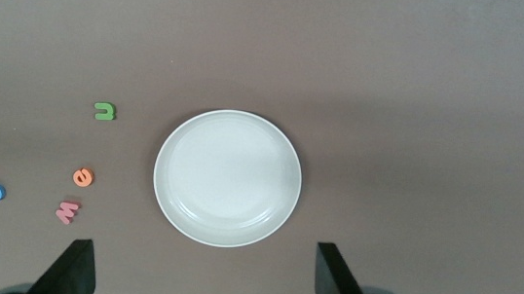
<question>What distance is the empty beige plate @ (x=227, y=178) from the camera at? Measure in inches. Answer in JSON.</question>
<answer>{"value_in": 20.7}</answer>
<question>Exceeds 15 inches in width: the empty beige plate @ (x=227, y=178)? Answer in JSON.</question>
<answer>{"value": false}</answer>
